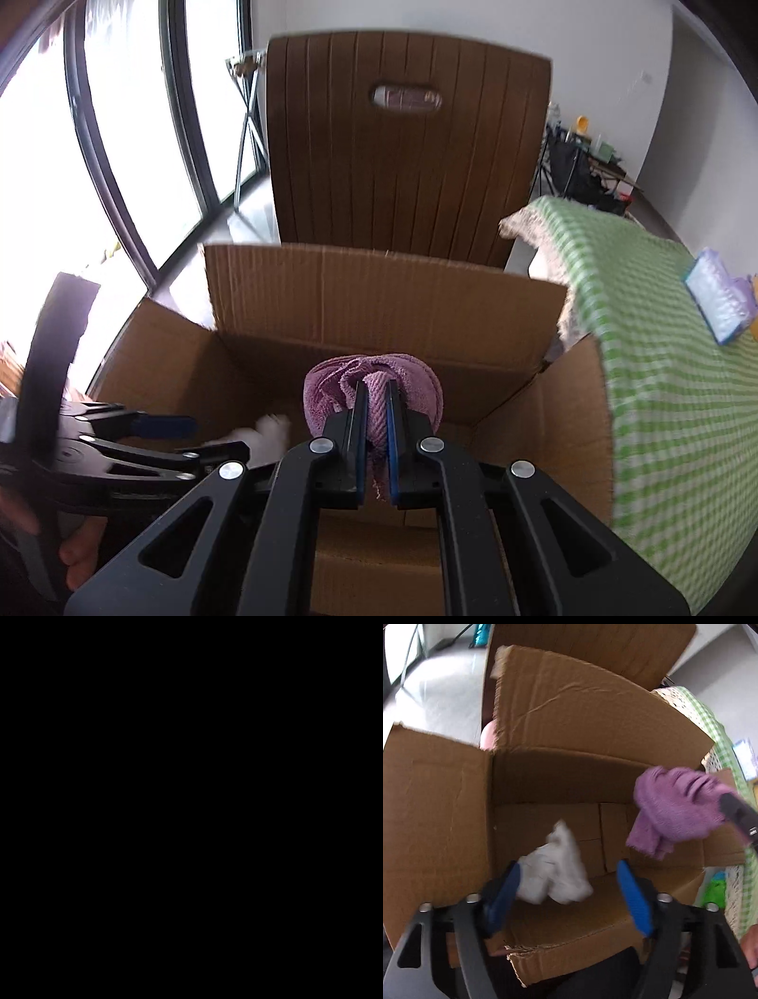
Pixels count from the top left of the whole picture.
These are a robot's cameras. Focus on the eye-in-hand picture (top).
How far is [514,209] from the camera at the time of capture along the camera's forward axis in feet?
1.18

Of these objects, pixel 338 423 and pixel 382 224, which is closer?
pixel 338 423

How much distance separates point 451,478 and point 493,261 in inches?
16.00

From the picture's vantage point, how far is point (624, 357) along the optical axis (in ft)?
0.44

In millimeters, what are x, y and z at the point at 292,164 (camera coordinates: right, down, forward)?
(-120, -213, 364)

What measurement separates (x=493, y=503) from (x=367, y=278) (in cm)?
16.8

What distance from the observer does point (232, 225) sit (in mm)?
1510

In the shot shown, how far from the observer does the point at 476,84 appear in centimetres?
27.3

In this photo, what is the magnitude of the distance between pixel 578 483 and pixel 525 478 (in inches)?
4.84

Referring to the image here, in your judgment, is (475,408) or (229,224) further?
(229,224)

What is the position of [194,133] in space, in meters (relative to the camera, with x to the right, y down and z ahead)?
(-0.977, -0.960, 1.107)

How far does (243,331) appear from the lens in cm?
24.1

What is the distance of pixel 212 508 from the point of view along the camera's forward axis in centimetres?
5.0

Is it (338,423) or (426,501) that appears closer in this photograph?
(426,501)

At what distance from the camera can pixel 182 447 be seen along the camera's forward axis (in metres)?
0.19

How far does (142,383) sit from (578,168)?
1507 millimetres

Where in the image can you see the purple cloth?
(375, 379)

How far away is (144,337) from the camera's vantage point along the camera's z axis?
198mm
